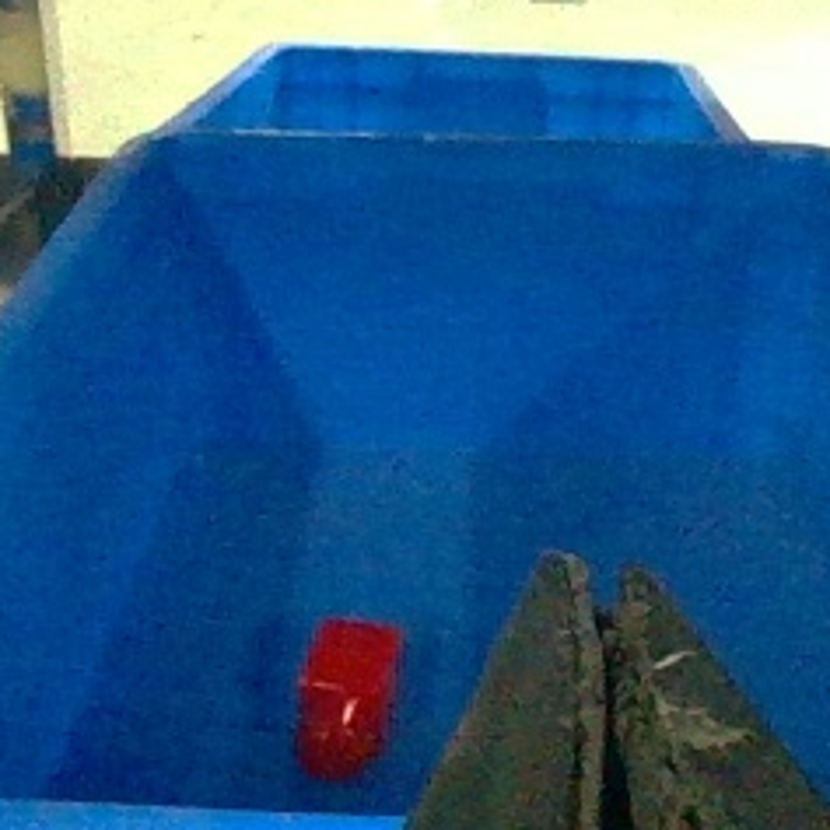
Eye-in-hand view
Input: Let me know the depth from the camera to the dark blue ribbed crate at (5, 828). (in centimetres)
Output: Close to 25.0 cm.
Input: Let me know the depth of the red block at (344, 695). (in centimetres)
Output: Close to 47.5 cm.
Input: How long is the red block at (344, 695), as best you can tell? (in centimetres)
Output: Roughly 5.7 cm at its longest.
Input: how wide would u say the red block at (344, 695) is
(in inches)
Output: Probably around 1.3 in.
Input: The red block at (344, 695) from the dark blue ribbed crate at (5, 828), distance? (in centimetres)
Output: About 23.2 cm.
